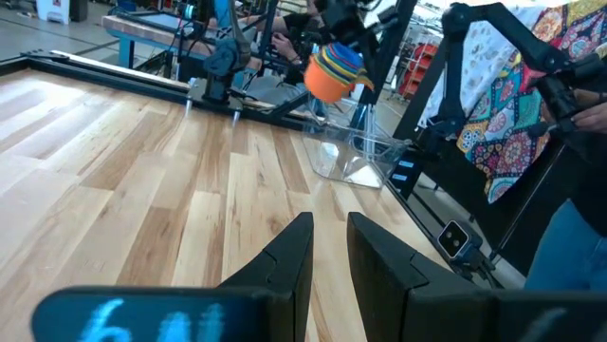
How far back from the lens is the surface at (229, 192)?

437 mm.

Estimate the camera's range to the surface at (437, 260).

441 mm.

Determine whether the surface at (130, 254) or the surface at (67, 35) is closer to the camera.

The surface at (130, 254).

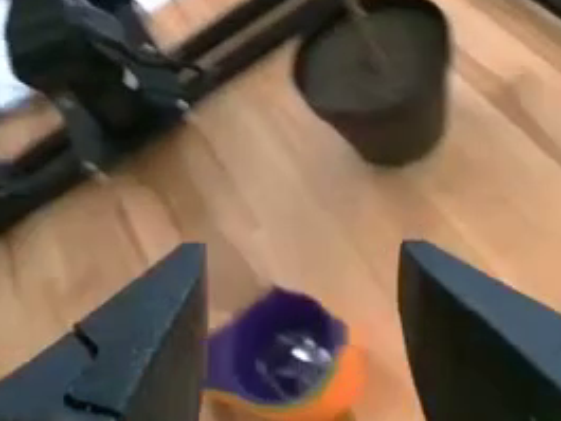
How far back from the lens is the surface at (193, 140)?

659 mm.

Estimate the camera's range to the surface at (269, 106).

646 mm.

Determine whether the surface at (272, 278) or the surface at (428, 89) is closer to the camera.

The surface at (428, 89).

